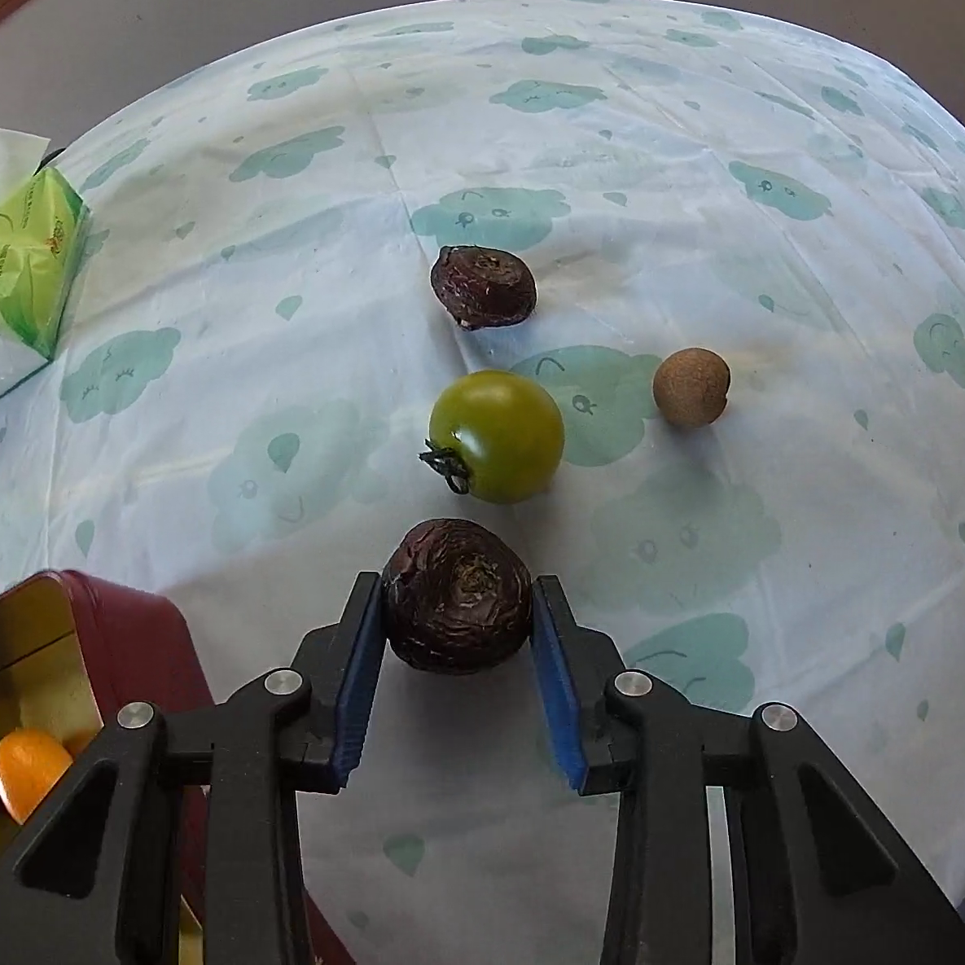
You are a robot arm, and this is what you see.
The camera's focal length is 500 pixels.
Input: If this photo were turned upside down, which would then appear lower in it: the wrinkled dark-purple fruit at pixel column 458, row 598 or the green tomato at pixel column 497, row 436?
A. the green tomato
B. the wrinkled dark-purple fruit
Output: A
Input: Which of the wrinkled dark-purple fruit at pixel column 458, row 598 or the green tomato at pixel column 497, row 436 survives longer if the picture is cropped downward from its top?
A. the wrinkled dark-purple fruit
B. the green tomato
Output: A
